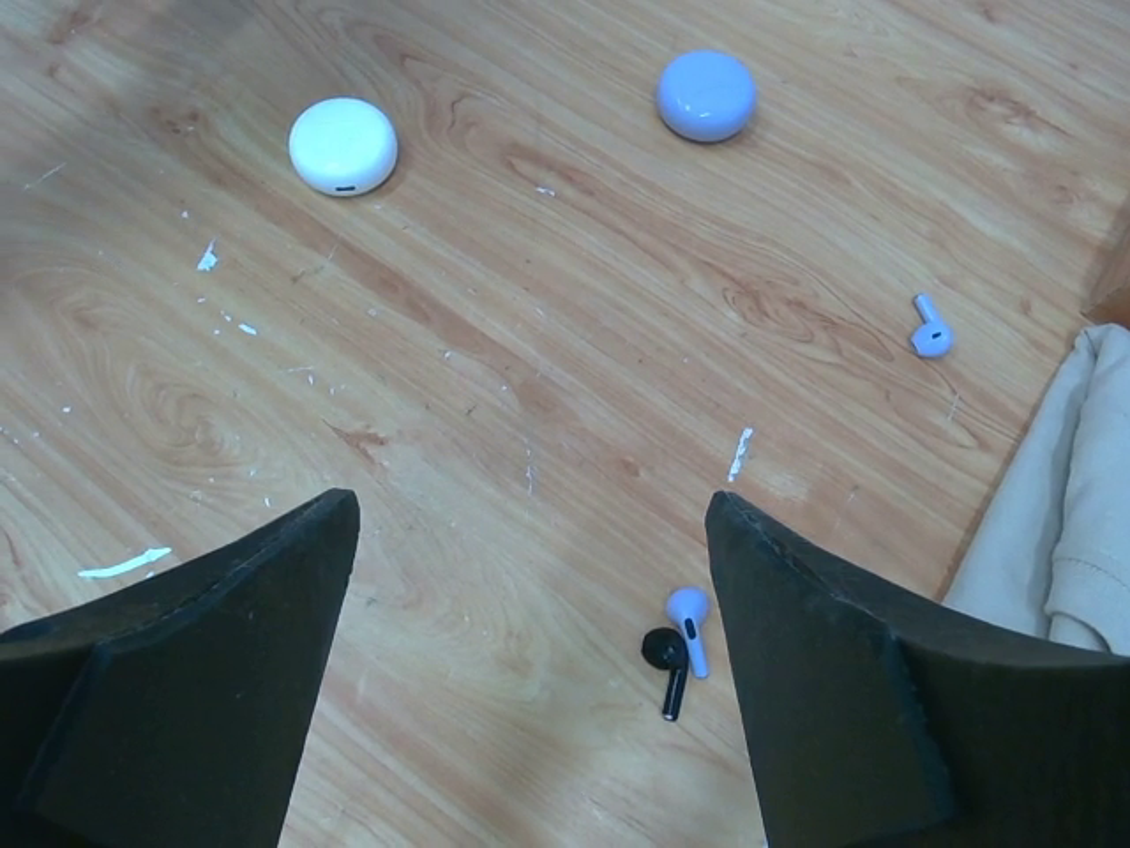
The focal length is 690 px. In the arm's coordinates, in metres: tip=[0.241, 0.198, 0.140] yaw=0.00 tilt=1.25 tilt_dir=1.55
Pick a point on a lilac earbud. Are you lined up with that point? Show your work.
Lilac earbud: at (689, 605)
Where the gripper would land if it went straight down: (521, 593)
Offset right in the picture ≈ 0.063 m
Offset up in the picture ≈ -0.005 m
Picture right, in the arm's axes = (cos(yaw), sin(yaw)) = (cos(0.00), sin(0.00)) = (1.000, 0.000)
Picture up, in the arm's axes = (-sin(yaw), cos(yaw)) = (0.000, 1.000)
Move = offset right × picture right + offset up × picture up = 0.063 × (1.000, 0.000) + (-0.005) × (0.000, 1.000) = (0.063, -0.005) m
Target = tip + move = (0.241, 0.198) + (0.063, -0.005) = (0.304, 0.193) m
Distance to move = √(0.063² + (-0.005)²) = 0.063 m
Lined up (within 0.02 m)? 0.063 ≥ 0.02, so no
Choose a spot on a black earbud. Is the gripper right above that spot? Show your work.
Black earbud: at (664, 649)
Where the gripper would land if it went straight down: (521, 593)
Offset right in the picture ≈ 0.054 m
Offset up in the picture ≈ -0.021 m
Picture right, in the arm's axes = (cos(yaw), sin(yaw)) = (cos(0.00), sin(0.00)) = (1.000, 0.000)
Picture up, in the arm's axes = (-sin(yaw), cos(yaw)) = (0.000, 1.000)
Move = offset right × picture right + offset up × picture up = 0.054 × (1.000, 0.000) + (-0.021) × (0.000, 1.000) = (0.054, -0.021) m
Target = tip + move = (0.241, 0.198) + (0.054, -0.021) = (0.295, 0.177) m
Distance to move = √(0.054² + (-0.021)²) = 0.058 m
Lined up (within 0.02 m)? 0.058 ≥ 0.02, so no
